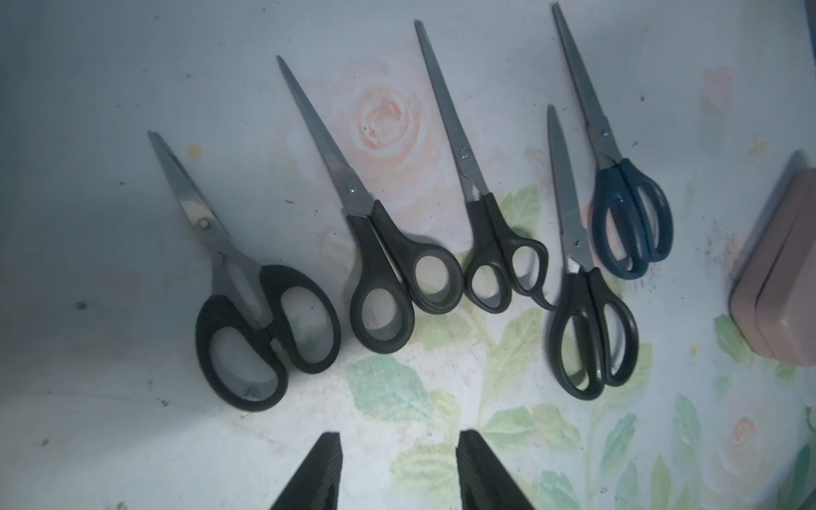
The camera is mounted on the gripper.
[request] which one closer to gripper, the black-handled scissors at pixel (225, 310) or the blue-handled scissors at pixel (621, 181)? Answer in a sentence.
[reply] Closer one's the black-handled scissors.
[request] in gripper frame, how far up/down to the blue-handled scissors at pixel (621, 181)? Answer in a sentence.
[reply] Shift 0.053 m up.
